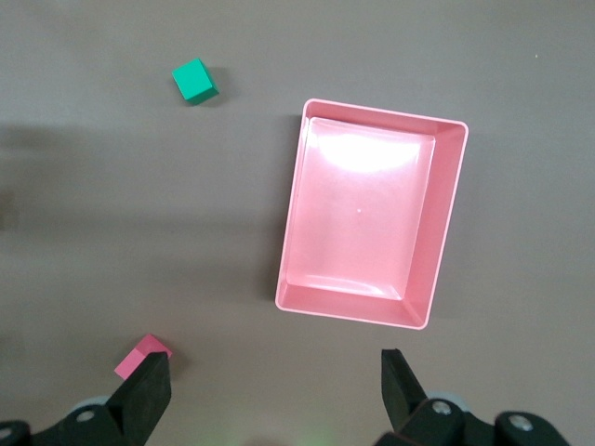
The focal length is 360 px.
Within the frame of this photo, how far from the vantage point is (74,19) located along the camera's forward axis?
598 mm

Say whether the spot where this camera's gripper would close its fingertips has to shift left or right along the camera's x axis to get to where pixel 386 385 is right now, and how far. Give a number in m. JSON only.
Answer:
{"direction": "right", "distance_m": 0.044}

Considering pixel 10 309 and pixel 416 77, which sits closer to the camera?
pixel 416 77

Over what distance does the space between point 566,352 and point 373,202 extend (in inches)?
18.76

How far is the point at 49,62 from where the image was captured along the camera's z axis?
1.999ft

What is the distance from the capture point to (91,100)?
0.62 metres

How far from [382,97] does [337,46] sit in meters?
0.11

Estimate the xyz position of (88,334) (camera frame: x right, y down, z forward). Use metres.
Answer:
(-0.410, 0.213, 0.692)

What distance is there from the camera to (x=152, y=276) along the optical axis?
670mm

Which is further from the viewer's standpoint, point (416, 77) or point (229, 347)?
point (229, 347)

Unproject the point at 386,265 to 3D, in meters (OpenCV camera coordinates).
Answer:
(0.158, 0.075, 0.659)

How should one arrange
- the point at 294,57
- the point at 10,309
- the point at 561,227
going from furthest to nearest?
the point at 10,309
the point at 561,227
the point at 294,57

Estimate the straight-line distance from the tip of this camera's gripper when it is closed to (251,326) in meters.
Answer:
0.54

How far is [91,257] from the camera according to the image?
667 millimetres

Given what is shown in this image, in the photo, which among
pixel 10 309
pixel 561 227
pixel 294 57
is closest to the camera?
pixel 294 57

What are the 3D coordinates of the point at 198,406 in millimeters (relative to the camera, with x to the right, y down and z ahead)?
(-202, 364, 714)

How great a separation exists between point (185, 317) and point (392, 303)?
1.275 ft

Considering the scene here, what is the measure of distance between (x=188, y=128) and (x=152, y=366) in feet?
1.82

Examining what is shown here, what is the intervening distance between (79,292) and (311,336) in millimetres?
450

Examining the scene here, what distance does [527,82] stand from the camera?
0.60 metres

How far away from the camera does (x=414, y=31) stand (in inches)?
23.29

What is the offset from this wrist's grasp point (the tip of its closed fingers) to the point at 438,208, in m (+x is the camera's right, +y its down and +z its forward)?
(0.237, -0.086, 0.421)

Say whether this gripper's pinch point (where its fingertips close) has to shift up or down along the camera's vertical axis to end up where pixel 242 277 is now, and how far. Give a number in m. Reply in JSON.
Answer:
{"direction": "down", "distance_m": 0.038}

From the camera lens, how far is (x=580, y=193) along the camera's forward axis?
0.63m

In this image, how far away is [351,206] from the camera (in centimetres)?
64.2

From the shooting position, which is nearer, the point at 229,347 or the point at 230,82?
the point at 230,82

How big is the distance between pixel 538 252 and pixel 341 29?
527 millimetres
